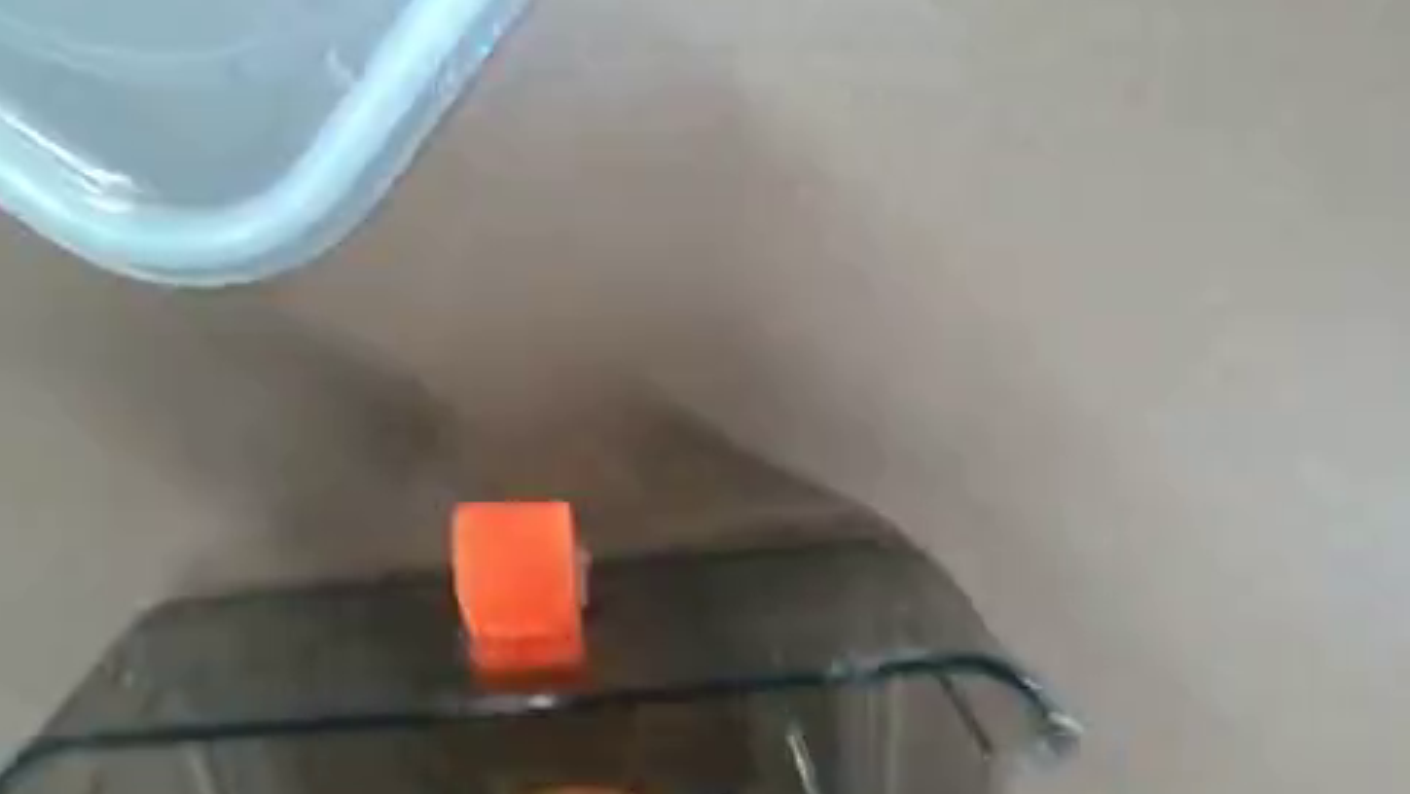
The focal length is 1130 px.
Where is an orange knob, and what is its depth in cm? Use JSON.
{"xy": [515, 582], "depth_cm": 14.0}
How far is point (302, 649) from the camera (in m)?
0.15
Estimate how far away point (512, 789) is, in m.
0.19
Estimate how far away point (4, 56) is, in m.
0.14
